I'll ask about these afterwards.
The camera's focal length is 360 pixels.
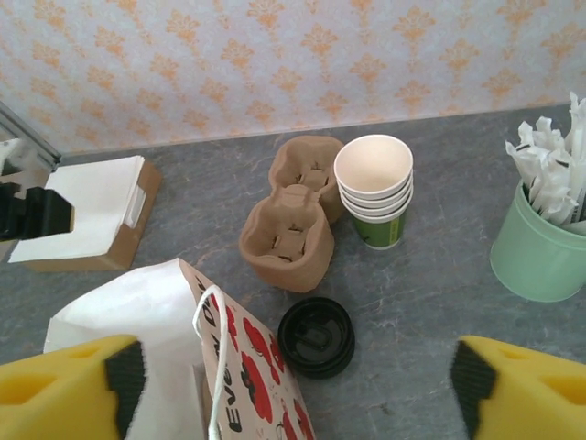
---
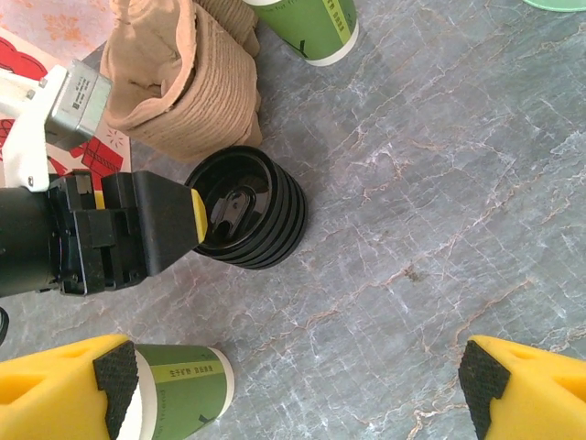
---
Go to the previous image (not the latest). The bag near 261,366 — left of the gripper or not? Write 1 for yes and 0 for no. 1
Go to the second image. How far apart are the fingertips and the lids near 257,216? About 188mm.
